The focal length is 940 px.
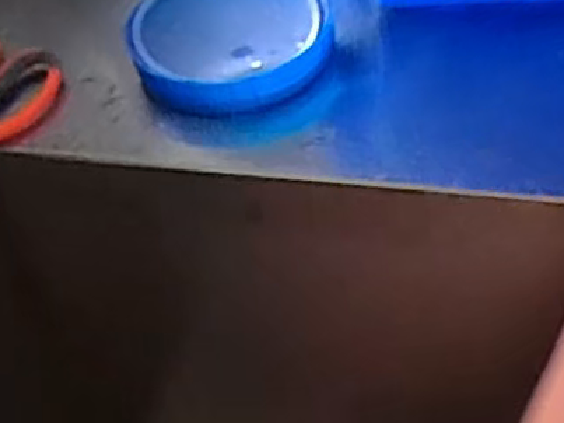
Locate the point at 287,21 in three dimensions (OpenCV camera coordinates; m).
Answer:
(0.004, -0.116, 0.590)

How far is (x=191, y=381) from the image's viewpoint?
0.691 metres

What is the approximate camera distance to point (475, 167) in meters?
0.498

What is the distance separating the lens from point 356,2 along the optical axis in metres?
0.605

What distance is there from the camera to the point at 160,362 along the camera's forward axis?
675mm

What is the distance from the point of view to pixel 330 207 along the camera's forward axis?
52.1 centimetres

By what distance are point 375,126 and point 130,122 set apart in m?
0.142

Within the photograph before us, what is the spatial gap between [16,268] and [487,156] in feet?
0.980

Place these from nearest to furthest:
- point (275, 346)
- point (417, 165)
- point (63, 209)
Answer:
point (417, 165)
point (63, 209)
point (275, 346)

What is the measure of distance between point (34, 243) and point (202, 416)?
215mm

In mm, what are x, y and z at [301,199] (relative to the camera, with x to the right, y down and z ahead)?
(11, -6, 521)

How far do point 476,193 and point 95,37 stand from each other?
0.421m

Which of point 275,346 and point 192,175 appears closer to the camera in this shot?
point 192,175

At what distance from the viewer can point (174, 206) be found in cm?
55.0

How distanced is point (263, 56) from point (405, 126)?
0.101 meters

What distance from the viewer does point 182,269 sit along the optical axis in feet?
1.979

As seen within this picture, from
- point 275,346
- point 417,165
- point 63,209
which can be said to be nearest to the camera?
point 417,165

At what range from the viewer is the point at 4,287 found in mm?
604

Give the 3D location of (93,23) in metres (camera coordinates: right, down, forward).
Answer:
(-0.153, -0.152, 0.788)

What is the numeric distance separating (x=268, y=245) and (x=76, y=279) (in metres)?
0.134

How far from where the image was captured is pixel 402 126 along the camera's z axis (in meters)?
0.534

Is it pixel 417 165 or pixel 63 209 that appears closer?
pixel 417 165
